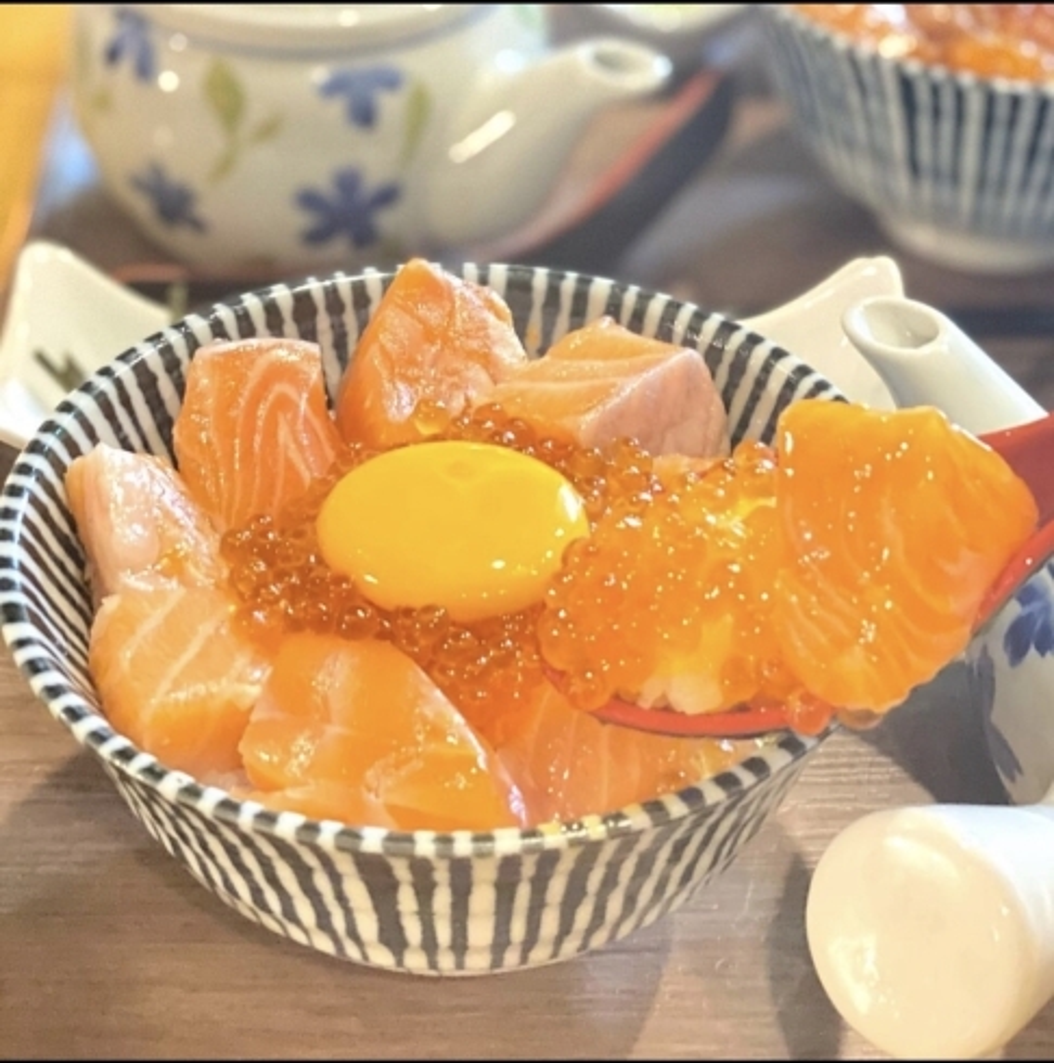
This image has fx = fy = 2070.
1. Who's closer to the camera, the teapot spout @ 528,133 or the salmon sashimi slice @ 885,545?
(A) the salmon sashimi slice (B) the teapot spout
A
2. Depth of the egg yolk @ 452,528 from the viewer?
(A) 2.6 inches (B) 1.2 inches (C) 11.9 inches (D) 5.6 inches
C
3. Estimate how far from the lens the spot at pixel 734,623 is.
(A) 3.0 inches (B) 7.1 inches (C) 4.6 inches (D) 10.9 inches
D
